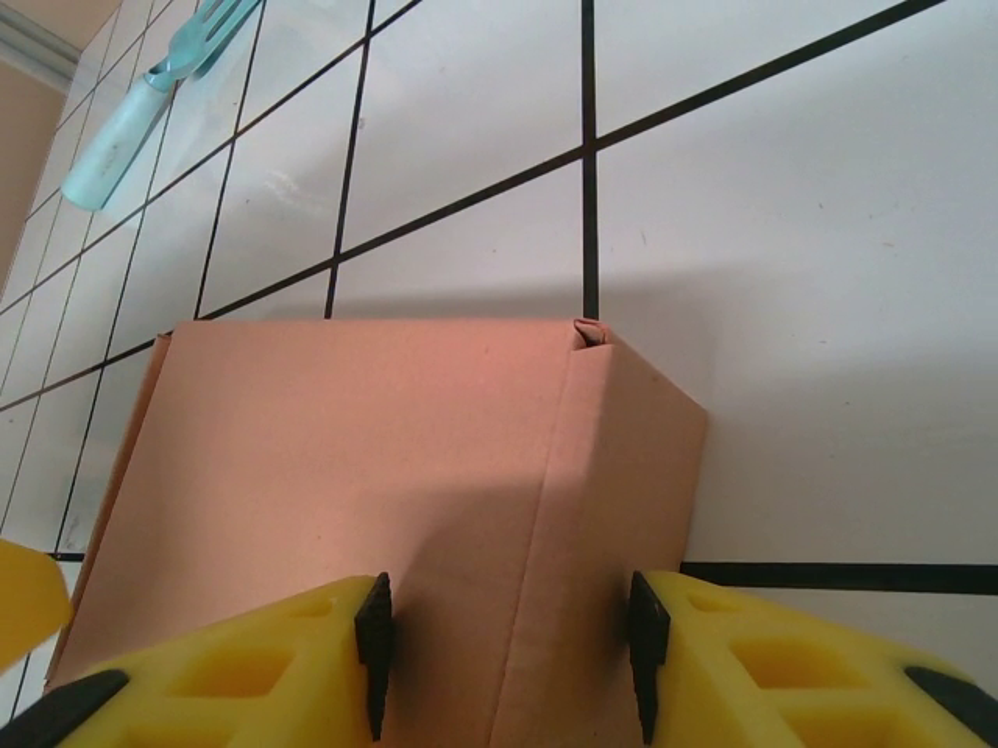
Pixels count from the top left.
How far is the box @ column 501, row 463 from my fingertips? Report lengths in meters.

0.022

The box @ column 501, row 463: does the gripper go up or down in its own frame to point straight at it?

up

